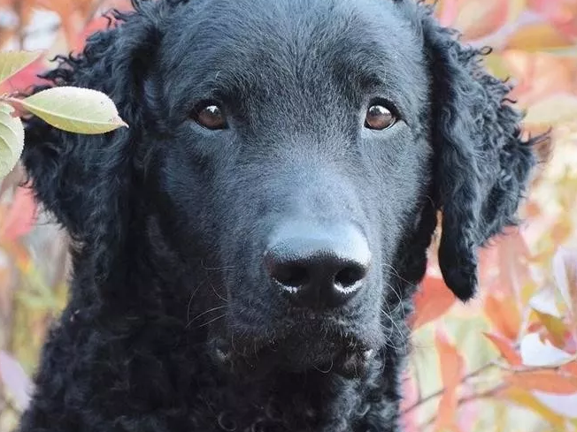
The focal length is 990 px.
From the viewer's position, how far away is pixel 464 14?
4.09 metres

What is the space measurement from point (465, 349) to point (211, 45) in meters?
3.97

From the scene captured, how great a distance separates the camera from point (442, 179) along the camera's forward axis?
3.20 metres

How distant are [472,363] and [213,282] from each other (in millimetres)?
3654

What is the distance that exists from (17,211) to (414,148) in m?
1.60

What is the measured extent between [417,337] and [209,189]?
8.38 ft

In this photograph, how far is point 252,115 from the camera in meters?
2.85

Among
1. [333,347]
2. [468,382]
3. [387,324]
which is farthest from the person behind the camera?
[468,382]

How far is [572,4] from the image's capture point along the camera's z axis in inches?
155

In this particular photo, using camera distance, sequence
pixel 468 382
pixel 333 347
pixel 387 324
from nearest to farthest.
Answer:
pixel 333 347 → pixel 387 324 → pixel 468 382

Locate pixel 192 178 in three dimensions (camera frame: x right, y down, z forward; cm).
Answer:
(-28, -11, 293)

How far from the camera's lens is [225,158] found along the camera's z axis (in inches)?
112

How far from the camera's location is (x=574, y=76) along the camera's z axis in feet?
16.5

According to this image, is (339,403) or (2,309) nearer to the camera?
(339,403)

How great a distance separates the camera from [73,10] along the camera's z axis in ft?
12.8

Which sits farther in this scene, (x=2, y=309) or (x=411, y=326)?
(x=2, y=309)

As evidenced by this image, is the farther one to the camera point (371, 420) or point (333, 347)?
point (371, 420)

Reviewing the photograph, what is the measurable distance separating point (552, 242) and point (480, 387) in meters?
0.76

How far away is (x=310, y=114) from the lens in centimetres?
285

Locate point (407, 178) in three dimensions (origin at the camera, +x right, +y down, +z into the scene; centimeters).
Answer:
(37, -11, 304)

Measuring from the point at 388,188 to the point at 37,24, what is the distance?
2435 mm

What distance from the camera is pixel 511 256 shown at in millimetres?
3582

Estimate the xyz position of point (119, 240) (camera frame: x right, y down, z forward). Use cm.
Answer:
(-51, 7, 298)
